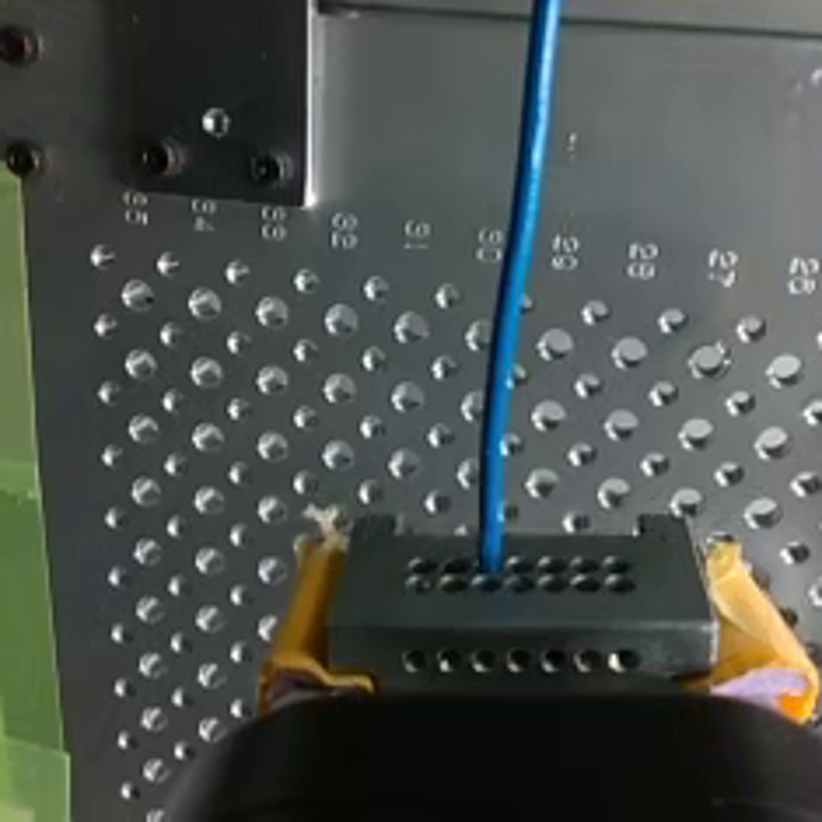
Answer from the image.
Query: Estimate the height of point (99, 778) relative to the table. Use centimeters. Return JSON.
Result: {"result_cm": 0.0}
